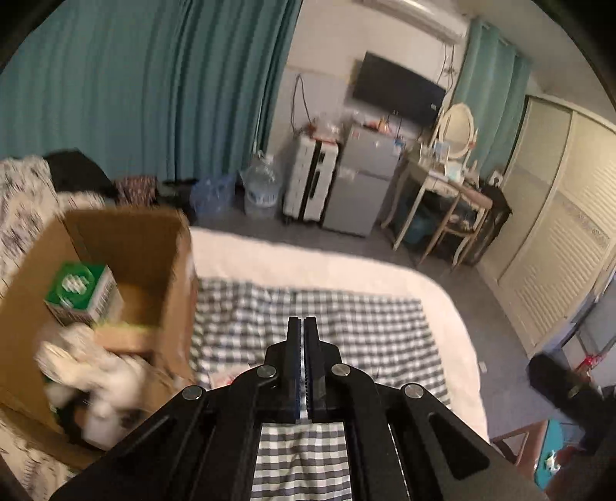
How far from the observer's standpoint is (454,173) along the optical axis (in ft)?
4.777

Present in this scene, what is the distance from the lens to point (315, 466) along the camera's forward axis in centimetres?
19.5

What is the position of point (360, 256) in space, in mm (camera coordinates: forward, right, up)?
(1626, 433, 53)

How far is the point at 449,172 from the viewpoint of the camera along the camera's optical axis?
57.23 inches

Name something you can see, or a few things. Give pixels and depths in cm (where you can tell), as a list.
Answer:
- box (115, 270): 28.0 cm
- green carton (83, 293)

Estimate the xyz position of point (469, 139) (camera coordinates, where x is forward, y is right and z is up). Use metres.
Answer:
(1.464, 1.502, 1.096)

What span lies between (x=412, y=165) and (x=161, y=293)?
6.160 feet

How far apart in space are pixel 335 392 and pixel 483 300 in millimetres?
2193

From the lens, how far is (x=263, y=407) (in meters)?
0.062

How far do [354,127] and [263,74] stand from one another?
2.823 feet

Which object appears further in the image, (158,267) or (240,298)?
(240,298)

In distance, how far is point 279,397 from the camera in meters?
0.066

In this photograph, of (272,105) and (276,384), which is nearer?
(276,384)

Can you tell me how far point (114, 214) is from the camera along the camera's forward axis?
8.73 inches

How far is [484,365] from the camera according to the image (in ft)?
3.429

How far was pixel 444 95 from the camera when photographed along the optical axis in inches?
51.31

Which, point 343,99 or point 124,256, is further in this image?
point 343,99

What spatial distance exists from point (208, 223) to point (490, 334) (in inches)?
86.72
